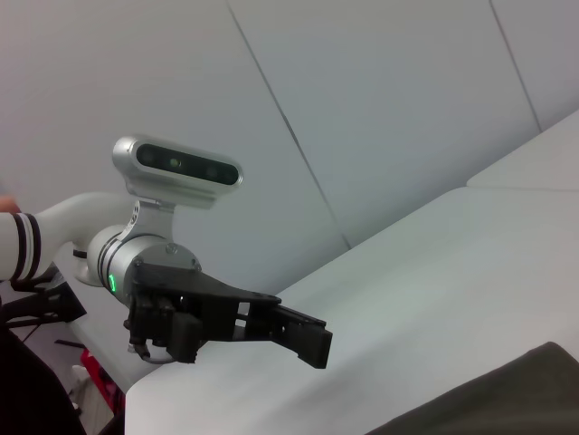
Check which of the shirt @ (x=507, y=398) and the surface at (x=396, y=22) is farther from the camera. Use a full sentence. Comparing the shirt @ (x=507, y=398) with the surface at (x=396, y=22), the object at greater depth is the surface at (x=396, y=22).
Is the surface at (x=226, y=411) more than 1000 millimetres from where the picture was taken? Nope.
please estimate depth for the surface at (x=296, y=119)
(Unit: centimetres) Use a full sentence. Relative to the camera, the surface at (x=296, y=119) sits at a depth of 86.7 centimetres.
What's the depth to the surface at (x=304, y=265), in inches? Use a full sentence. Along the camera's viewing axis, the surface at (x=304, y=265) is 35.7 inches out.
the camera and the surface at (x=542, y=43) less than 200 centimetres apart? Yep.
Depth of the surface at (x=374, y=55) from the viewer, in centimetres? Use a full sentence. Measured from the camera, the surface at (x=374, y=55) is 87.7 centimetres away.
